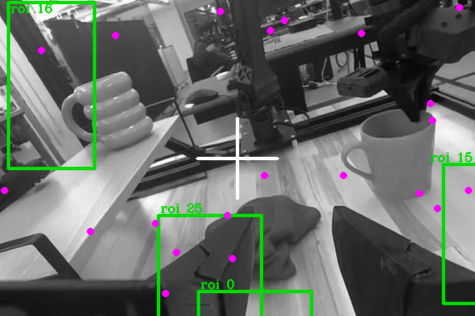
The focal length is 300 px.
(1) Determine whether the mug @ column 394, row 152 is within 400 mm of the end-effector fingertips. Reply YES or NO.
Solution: YES
